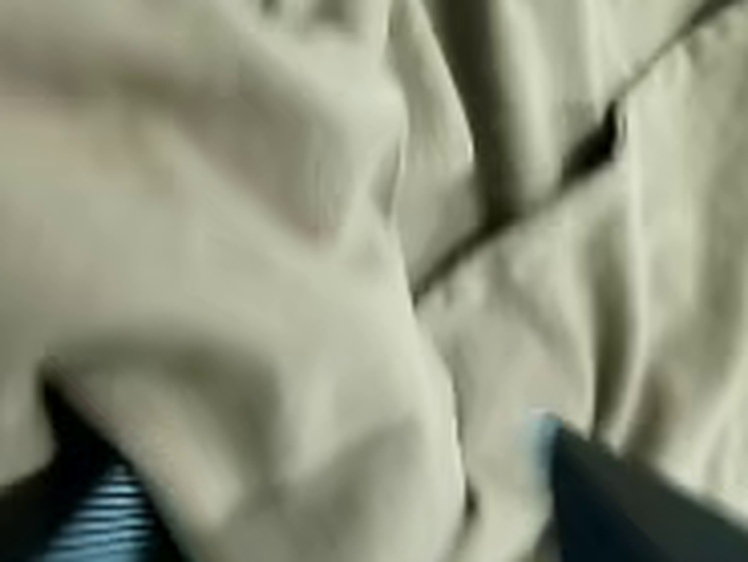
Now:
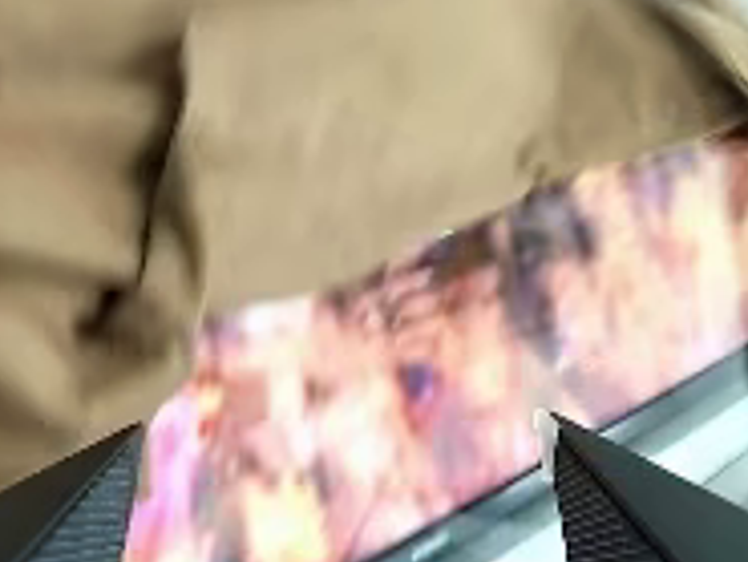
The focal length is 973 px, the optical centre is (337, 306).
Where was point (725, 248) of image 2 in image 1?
out of view
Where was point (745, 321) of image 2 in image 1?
out of view
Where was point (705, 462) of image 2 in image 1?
out of view
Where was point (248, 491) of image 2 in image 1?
out of view
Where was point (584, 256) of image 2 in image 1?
out of view
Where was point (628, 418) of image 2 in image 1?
out of view
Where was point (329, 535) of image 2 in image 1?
out of view
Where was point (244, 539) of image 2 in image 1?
out of view
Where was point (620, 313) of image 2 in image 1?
out of view
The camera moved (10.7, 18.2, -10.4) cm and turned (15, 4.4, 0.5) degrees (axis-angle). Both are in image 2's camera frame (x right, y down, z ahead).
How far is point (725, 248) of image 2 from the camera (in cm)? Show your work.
Match in image 1: out of view, so can't triangulate
Estimated depth ≈ 72.9 cm
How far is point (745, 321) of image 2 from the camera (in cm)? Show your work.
Match in image 1: out of view, so can't triangulate
Estimated depth ≈ 75.0 cm
